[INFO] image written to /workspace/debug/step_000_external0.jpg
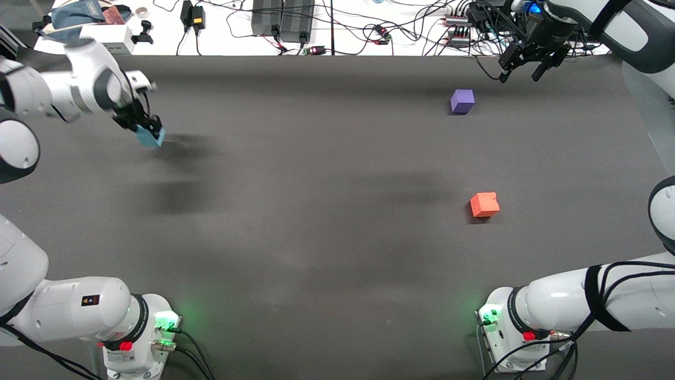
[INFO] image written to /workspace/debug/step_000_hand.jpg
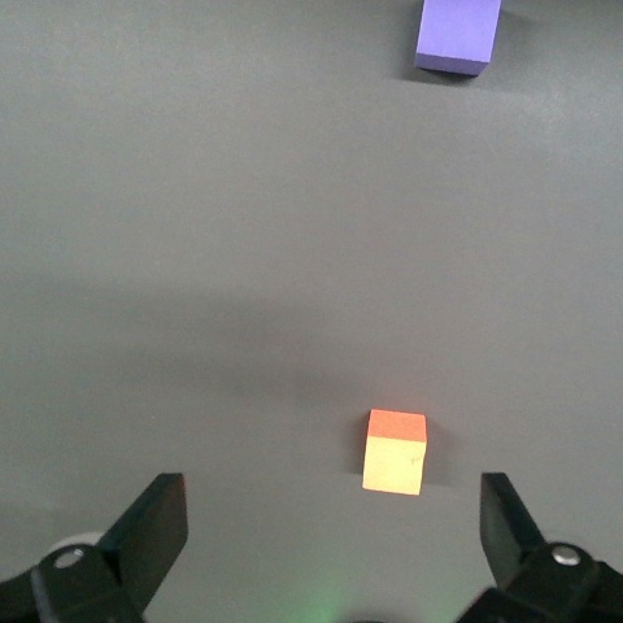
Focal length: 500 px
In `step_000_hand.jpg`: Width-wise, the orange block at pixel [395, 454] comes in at 6 cm.
